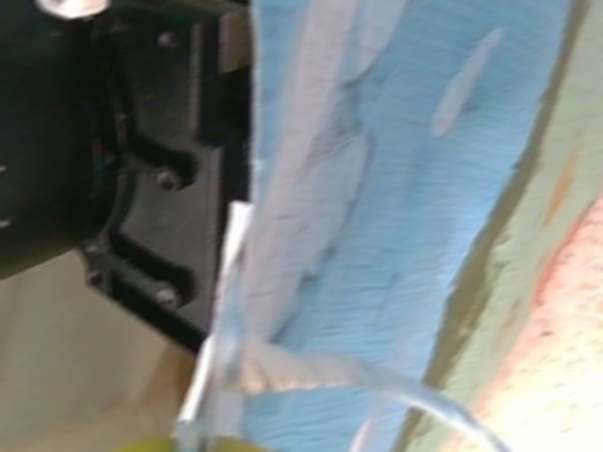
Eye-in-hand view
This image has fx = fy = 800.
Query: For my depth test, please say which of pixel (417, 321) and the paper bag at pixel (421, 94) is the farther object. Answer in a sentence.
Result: Checking pixel (417, 321) against the paper bag at pixel (421, 94), the farther from the camera turns out to be pixel (417, 321).
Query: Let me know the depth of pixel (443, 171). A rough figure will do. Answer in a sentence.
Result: The distance between the camera and pixel (443, 171) comes out to 6in.
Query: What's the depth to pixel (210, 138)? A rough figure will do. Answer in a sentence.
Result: Measured from the camera, pixel (210, 138) is 5in away.
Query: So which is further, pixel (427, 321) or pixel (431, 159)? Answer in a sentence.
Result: Looking at pixel (427, 321) and pixel (431, 159), the one further back is pixel (427, 321).
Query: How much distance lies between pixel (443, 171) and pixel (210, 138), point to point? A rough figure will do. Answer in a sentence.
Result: Measured in 3D, the distance from pixel (443, 171) to pixel (210, 138) is 2in.
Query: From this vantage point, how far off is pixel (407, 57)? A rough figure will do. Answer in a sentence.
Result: From the lens, pixel (407, 57) is about 5in away.
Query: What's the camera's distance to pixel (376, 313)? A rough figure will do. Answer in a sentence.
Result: Pixel (376, 313) has a depth from the camera of 6in.
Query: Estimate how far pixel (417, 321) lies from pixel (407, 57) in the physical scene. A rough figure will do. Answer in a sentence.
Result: Pixel (407, 57) and pixel (417, 321) sit about 2in from each other.
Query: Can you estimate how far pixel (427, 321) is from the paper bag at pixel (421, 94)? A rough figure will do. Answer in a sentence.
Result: The segment joining the paper bag at pixel (421, 94) and pixel (427, 321) has a length of 2in.
